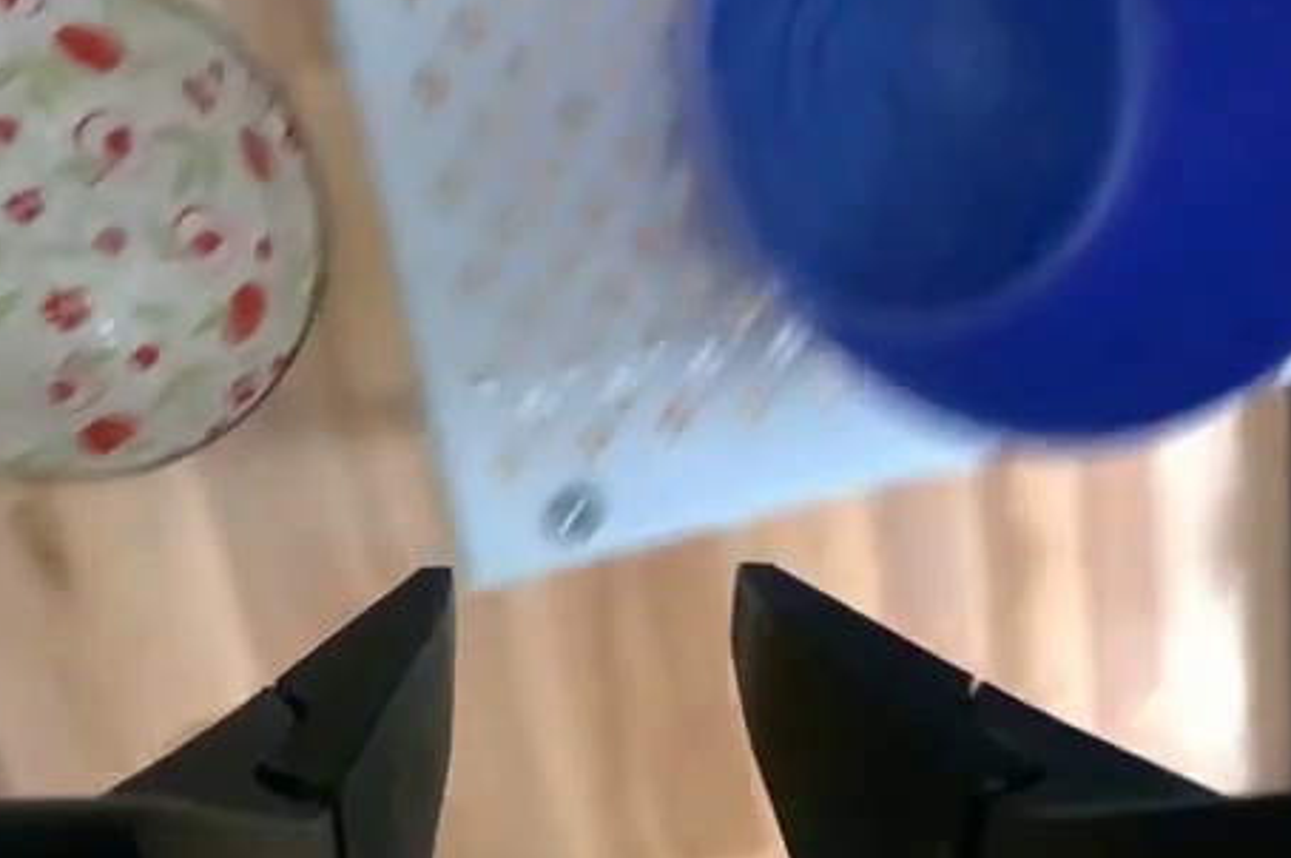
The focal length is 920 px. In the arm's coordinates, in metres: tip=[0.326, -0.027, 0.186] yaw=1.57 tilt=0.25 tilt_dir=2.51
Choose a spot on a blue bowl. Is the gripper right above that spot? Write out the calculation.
Blue bowl: pixel (1059, 129)
Spot straight below the gripper: (527, 494)
Error right in the picture ≈ 0.100 m
Error up in the picture ≈ 0.067 m
Picture right, in the arm's axes = (cos(yaw), sin(yaw)) = (cos(1.57), sin(1.57)) = (0.001, 1.000)
Picture up, in the arm's axes = (-sin(yaw), cos(yaw)) = (-1.000, 0.001)
Move = error right × picture right + error up × picture up = 0.100 × (0.001, 1.000) + 0.067 × (-1.000, 0.001) = (-0.067, 0.100) m
Target = tip + move = (0.326, -0.027) + (-0.067, 0.100) = (0.259, 0.073) m
Length of the move = √((-0.067)² + 0.100²) = 0.120 m
Lined up (within 0.02 m)? 0.120 ≥ 0.02, so no
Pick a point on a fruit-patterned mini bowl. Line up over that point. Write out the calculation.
Fruit-patterned mini bowl: pixel (55, 225)
Spot straight below the gripper: (527, 494)
Error right in the picture ≈ -0.119 m
Error up in the picture ≈ 0.056 m
Picture right, in the arm's axes = (cos(yaw), sin(yaw)) = (cos(1.57), sin(1.57)) = (0.001, 1.000)
Picture up, in the arm's axes = (-sin(yaw), cos(yaw)) = (-1.000, 0.001)
Move = error right × picture right + error up × picture up = -0.119 × (0.001, 1.000) + 0.056 × (-1.000, 0.001) = (-0.056, -0.119) m
Target = tip + move = (0.326, -0.027) + (-0.056, -0.119) = (0.270, -0.146) m
Length of the move = √((-0.056)² + (-0.119)²) = 0.132 m
Already lined up (within 0.02 m)? 0.132 ≥ 0.02, so no
